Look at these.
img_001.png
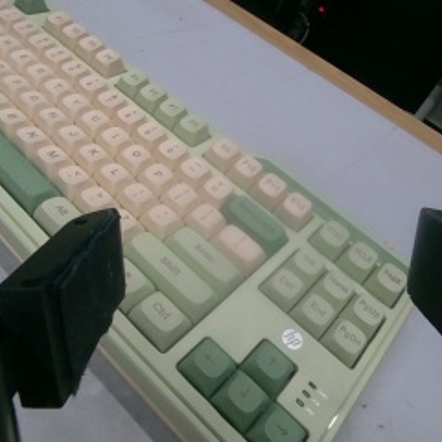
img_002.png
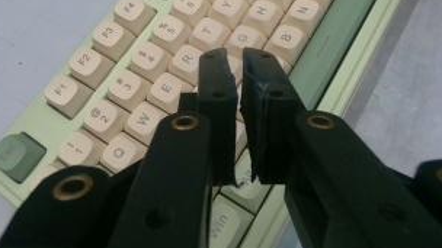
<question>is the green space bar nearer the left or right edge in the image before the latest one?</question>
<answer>left</answer>
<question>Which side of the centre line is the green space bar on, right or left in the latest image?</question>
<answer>right</answer>
